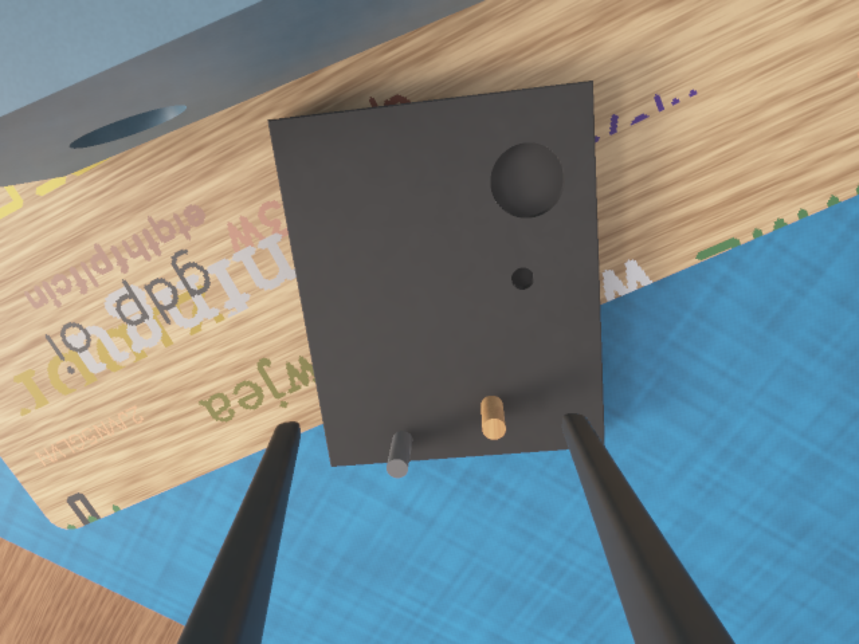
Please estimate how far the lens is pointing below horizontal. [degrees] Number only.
71
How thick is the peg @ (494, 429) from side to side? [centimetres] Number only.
0.7
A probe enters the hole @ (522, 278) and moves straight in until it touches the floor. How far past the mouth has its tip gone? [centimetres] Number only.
0.4
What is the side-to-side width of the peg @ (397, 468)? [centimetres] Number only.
0.7
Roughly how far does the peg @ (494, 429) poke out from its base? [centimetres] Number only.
1.7
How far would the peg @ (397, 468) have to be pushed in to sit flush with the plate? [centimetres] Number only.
1.9
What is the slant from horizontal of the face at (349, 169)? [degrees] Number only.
0
